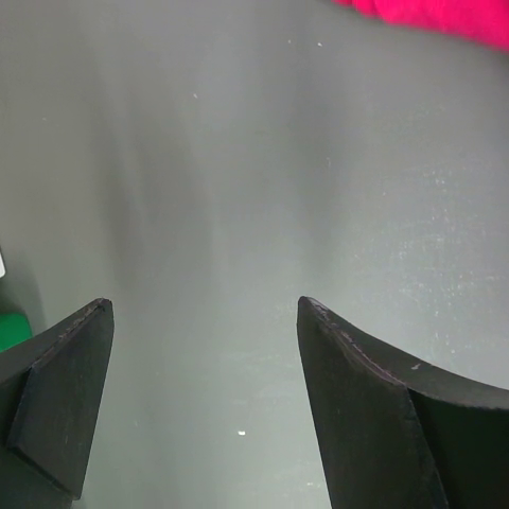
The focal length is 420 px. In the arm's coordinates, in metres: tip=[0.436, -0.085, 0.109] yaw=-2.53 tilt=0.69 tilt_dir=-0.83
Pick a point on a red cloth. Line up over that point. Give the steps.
Red cloth: pixel (499, 23)
Spot straight below the gripper: (221, 260)
Error right in the image: about 0.125 m
Error up in the image: about 0.112 m
Image right, in the arm's axes = (cos(yaw), sin(yaw)) = (cos(-2.53), sin(-2.53)) = (-0.819, -0.574)
Image up, in the arm's axes = (-sin(yaw), cos(yaw)) = (0.574, -0.819)
Move = error right * image right + error up * image up = 0.125 * (-0.819, -0.574) + 0.112 * (0.574, -0.819) = (-0.038, -0.163) m
New position = tip + move = (0.436, -0.085) + (-0.038, -0.163) = (0.398, -0.248) m
Distance to move = sqrt((-0.038)^2 + (-0.163)^2) = 0.167 m
Lined up to begin with (within 0.02 m)? 0.167 >= 0.02, so no
